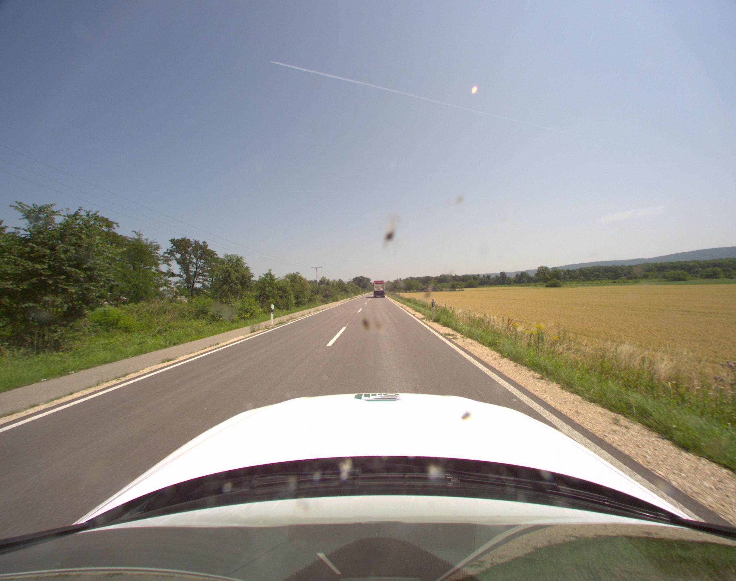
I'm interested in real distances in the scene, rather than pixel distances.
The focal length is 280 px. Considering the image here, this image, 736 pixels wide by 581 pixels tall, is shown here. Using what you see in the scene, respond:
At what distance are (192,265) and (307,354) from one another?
190 ft

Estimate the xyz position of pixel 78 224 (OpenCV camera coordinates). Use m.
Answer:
(-13.27, -2.85, 12.41)

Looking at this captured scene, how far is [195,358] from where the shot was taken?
7204 millimetres

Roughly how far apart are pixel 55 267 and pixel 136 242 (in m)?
31.7

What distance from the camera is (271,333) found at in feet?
37.2

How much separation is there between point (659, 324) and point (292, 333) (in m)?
17.4

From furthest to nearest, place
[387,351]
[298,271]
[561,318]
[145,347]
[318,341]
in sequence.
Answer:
[298,271] → [561,318] → [145,347] → [318,341] → [387,351]

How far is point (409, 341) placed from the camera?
817 cm

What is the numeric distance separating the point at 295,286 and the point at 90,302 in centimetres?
2025

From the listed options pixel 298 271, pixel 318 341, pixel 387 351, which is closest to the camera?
pixel 387 351

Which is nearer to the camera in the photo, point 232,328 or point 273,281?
point 232,328

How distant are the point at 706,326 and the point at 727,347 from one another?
5491mm

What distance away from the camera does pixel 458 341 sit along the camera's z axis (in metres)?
8.30

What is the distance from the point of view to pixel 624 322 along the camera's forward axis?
14.4m

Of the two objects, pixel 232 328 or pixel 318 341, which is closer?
pixel 318 341

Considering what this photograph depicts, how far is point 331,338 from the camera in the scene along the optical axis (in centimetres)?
909

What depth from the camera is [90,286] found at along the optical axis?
12.0m

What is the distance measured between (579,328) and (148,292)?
1768 inches

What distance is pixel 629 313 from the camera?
60.2ft

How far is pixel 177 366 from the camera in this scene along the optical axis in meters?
6.36

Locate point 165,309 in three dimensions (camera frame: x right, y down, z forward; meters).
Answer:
(-21.04, 2.07, 27.95)

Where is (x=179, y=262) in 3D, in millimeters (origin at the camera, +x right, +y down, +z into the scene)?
(-35619, -4760, 50651)

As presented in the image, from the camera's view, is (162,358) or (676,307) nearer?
(162,358)
